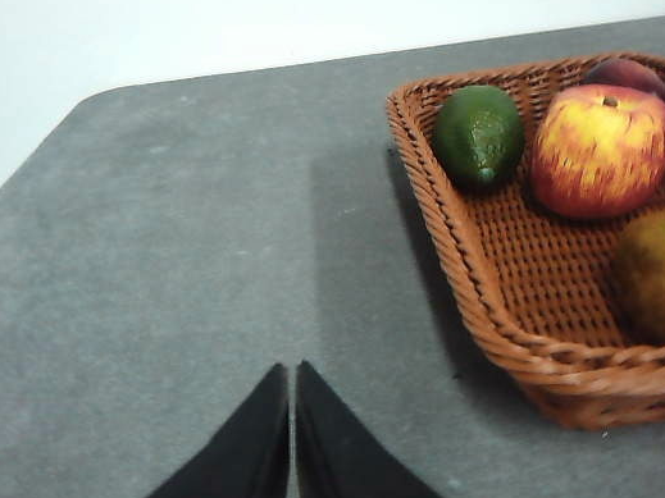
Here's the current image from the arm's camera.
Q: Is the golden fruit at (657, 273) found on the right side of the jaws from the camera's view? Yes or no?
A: Yes.
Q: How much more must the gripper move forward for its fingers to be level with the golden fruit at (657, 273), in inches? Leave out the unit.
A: 4.4
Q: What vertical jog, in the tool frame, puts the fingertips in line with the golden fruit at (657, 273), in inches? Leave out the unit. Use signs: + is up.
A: -1.0
